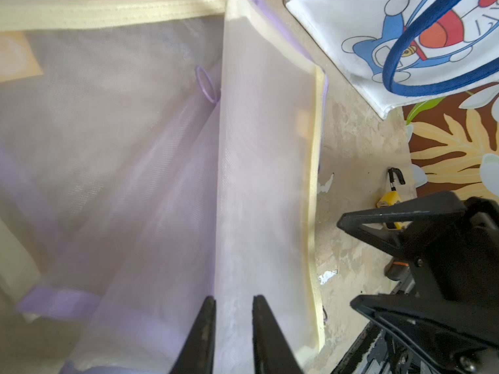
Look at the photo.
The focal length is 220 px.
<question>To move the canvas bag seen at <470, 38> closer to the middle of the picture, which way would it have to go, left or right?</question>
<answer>left</answer>
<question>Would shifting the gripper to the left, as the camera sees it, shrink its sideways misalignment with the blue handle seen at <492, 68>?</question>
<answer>no</answer>
